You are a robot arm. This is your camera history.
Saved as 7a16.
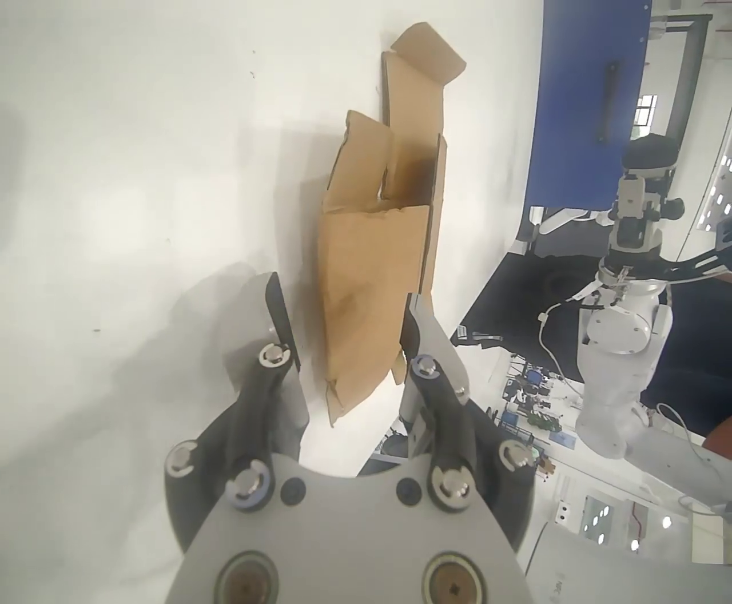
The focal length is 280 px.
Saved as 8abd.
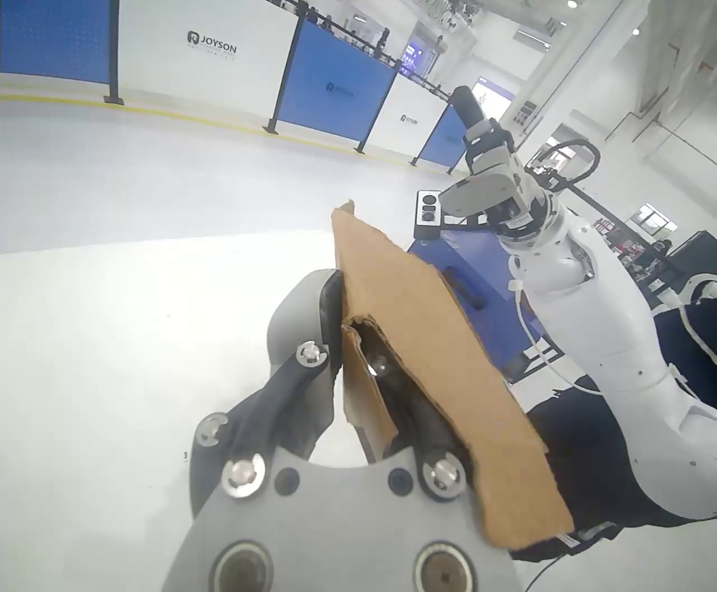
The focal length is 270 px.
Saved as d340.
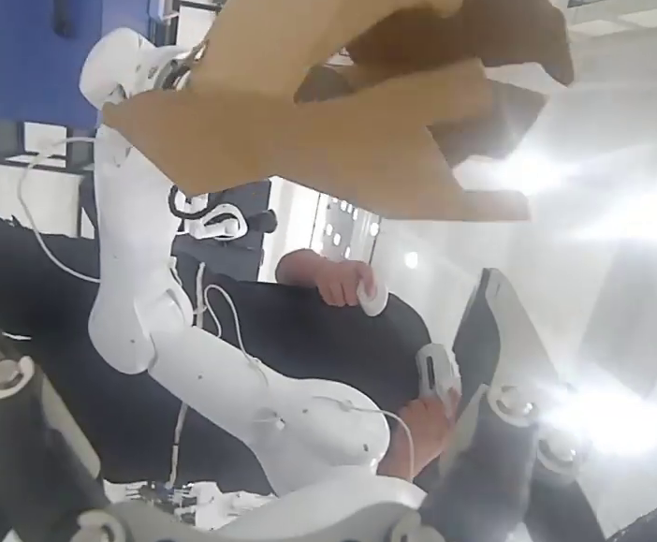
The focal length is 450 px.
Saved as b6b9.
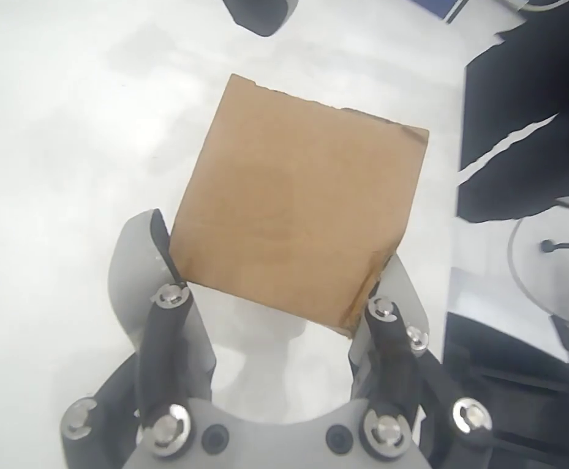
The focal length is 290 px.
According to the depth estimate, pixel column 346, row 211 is 11.1 cm from the camera.
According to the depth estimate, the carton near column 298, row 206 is 11.0 cm from the camera.
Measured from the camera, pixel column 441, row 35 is 42.7 cm away.
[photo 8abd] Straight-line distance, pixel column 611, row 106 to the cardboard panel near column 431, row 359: 800.2 cm.
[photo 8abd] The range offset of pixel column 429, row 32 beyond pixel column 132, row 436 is 421.9 cm.
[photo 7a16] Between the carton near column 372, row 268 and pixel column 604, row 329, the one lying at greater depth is pixel column 604, row 329.
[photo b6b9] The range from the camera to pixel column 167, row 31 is 28.1 cm.
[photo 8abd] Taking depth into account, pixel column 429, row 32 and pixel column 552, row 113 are 260.8 cm apart.
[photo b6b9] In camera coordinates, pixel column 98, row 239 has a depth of 19.6 cm.
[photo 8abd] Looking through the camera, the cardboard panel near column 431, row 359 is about 8.4 cm away.
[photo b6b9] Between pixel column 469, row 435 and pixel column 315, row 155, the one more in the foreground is pixel column 469, row 435.
